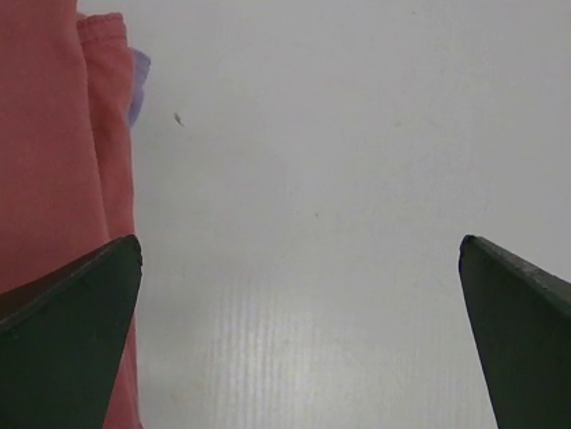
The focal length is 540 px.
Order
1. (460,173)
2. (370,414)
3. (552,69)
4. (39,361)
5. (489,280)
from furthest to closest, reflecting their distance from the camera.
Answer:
1. (552,69)
2. (460,173)
3. (370,414)
4. (489,280)
5. (39,361)

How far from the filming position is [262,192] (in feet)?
0.920

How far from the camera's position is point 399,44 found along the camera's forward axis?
33.5cm

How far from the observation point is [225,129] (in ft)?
0.917

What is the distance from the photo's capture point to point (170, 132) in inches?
10.57

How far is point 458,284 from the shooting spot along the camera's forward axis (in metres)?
0.314

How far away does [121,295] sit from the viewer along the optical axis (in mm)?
137

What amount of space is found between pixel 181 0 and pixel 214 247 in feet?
0.440

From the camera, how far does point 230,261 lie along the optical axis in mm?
267

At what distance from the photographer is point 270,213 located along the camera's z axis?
0.280m

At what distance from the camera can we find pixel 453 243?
0.319 meters

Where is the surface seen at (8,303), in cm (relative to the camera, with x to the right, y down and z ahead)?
(-5.0, 1.6, 9.9)

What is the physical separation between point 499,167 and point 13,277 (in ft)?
0.943

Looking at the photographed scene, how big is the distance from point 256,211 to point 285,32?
0.108 m

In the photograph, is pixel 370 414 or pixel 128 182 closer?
pixel 128 182

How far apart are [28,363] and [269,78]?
8.99 inches

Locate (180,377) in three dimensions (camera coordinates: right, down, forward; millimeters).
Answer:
(-47, 73, 248)

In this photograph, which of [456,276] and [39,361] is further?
[456,276]

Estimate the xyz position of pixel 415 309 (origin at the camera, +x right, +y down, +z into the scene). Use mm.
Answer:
(73, 53, 301)

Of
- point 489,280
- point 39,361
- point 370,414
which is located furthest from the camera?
point 370,414

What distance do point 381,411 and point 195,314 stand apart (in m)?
0.110

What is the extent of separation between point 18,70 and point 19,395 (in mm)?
137

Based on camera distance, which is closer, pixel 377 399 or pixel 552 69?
pixel 377 399
